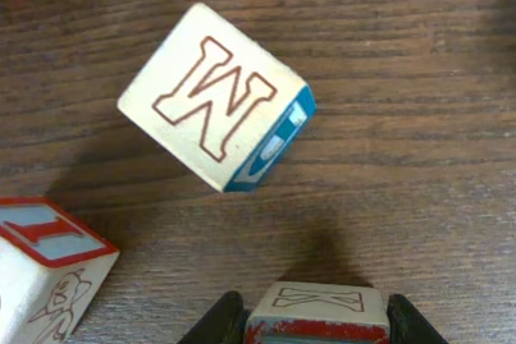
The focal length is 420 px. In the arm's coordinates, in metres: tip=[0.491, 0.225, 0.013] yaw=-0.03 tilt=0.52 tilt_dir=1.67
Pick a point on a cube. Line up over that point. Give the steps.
Cube: at (10, 265)
Where the gripper would land: (311, 314)
Offset right in the image ≈ -0.065 m
Offset up in the image ≈ 0.012 m
Image right, in the arm's axes = (cos(yaw), sin(yaw)) = (cos(-0.03), sin(-0.03)) = (1.000, -0.030)
Image up, in the arm's axes = (-sin(yaw), cos(yaw)) = (0.030, 1.000)
Move = offset right · image right + offset up · image up = -0.065 · (1.000, -0.030) + 0.012 · (0.030, 1.000) = (-0.065, 0.014) m
Goal = tip + move = (0.491, 0.225) + (-0.065, 0.014) = (0.426, 0.239) m
Distance to move = √((-0.065)² + 0.014²) = 0.066 m
Lined up to begin with (within 0.02 m)? 0.066 ≥ 0.02, so no
